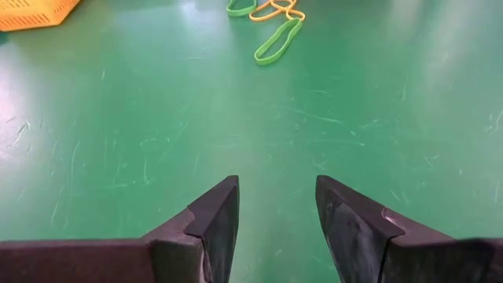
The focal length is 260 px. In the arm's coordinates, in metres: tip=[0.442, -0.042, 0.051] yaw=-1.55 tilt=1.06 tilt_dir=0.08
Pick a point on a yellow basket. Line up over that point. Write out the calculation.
Yellow basket: pixel (25, 14)
Spot straight below the gripper: (281, 233)
Offset right in the image ≈ -0.323 m
Offset up in the image ≈ 0.298 m
Image right, in the arm's axes = (cos(yaw), sin(yaw)) = (cos(-1.55), sin(-1.55)) = (0.021, -1.000)
Image up, in the arm's axes = (-sin(yaw), cos(yaw)) = (1.000, 0.021)
Move = offset right × image right + offset up × image up = -0.323 × (0.021, -1.000) + 0.298 × (1.000, 0.021) = (0.291, 0.329) m
Goal = tip + move = (0.442, -0.042) + (0.291, 0.329) = (0.733, 0.287) m
Length of the move = √(0.291² + 0.329²) = 0.439 m
Lined up already (within 0.02 m)? 0.439 ≥ 0.02, so no
